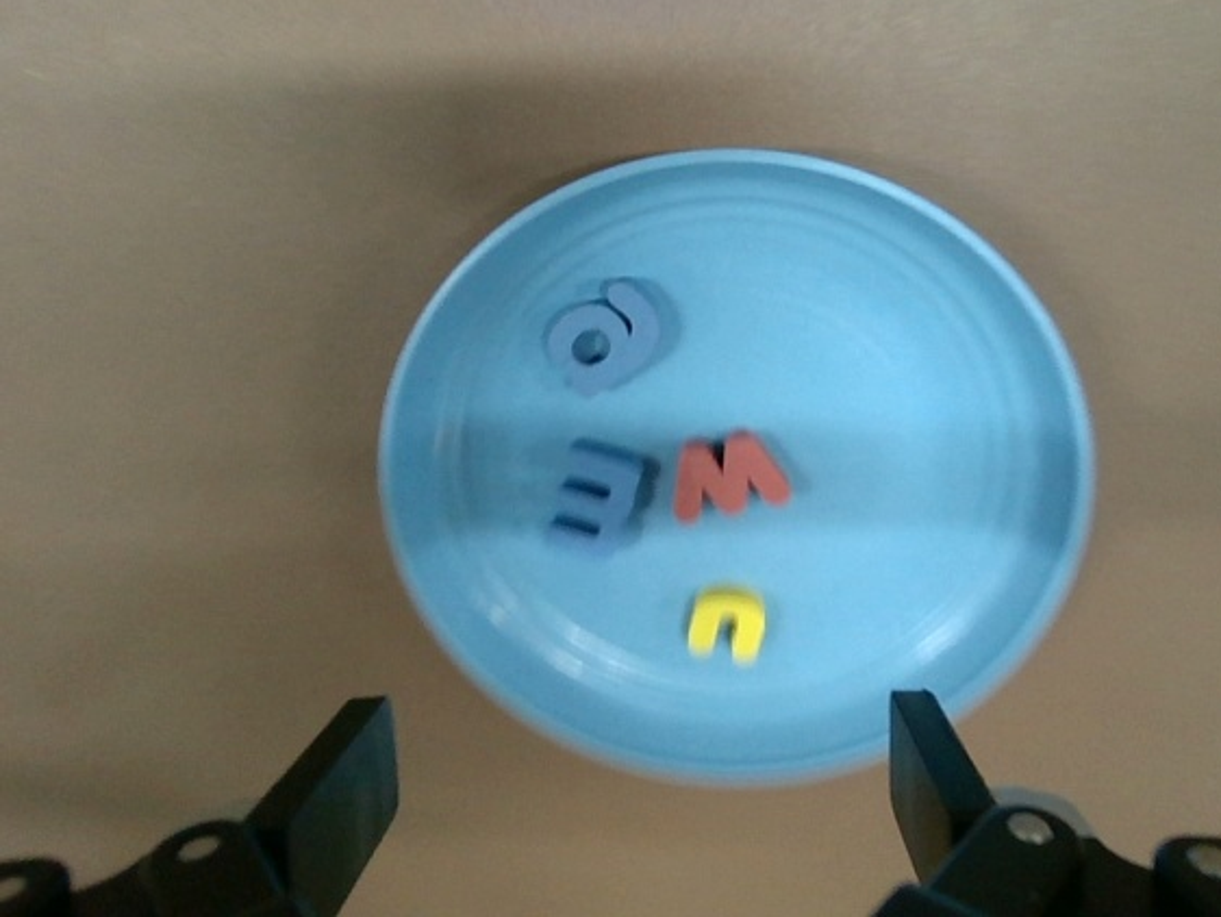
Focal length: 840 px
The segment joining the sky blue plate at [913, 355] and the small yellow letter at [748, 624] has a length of 0.099 m.
